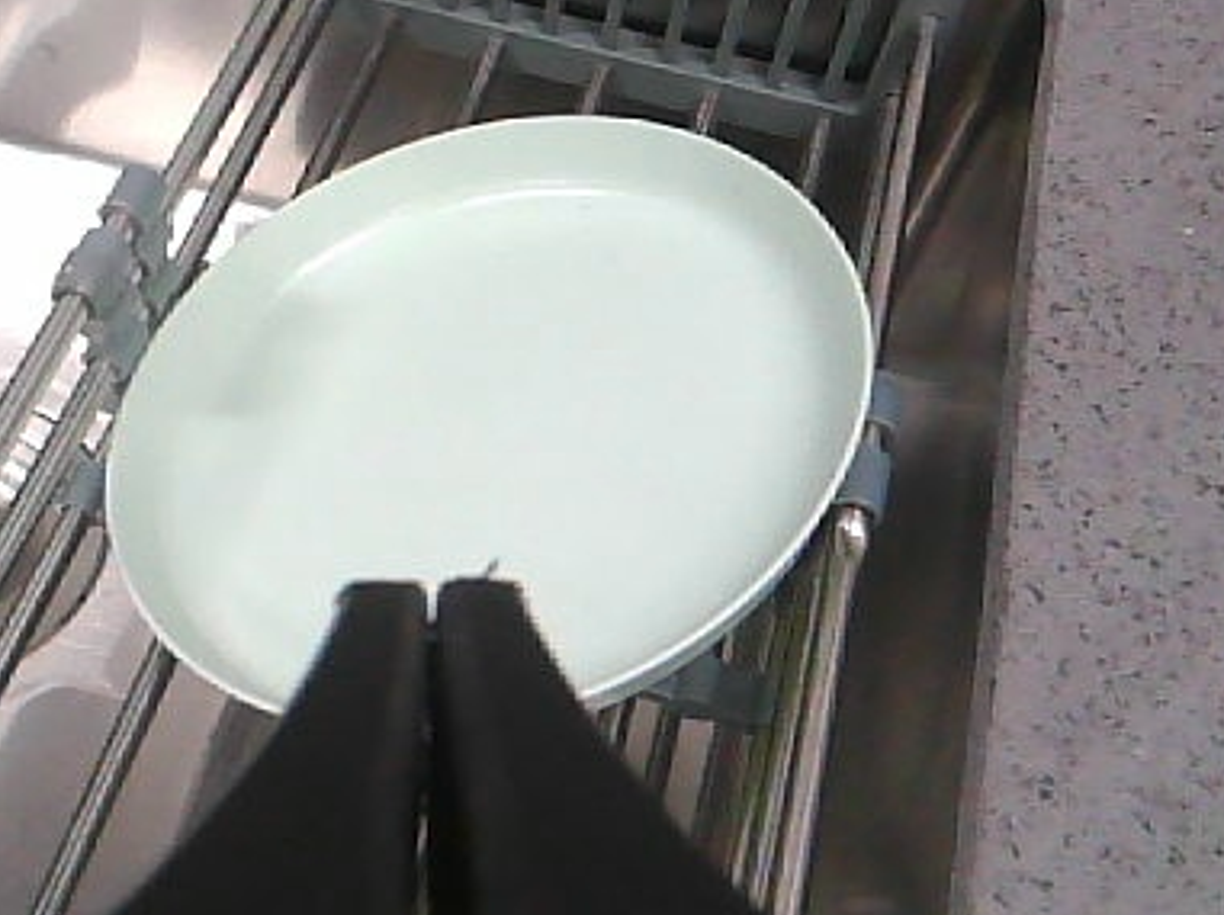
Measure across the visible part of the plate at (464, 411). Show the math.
Actual span ≈ 17.4 cm
Endpoints: (121, 418), (863, 403)
Span in the image = √((863 - 121)² + (418 - 403)²) = 742 px
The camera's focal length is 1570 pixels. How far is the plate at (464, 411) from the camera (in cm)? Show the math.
Depth = focal length · actual span / span in the image = 1570 · 17.4 / 742 = 36.8 cm
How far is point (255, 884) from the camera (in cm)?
7.5
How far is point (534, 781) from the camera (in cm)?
8.6
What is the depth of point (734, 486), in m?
0.35
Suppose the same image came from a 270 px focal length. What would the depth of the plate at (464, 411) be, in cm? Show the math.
Depth = focal length · actual span / span in the image = 270 · 17.4 / 742 = 6.3 cm
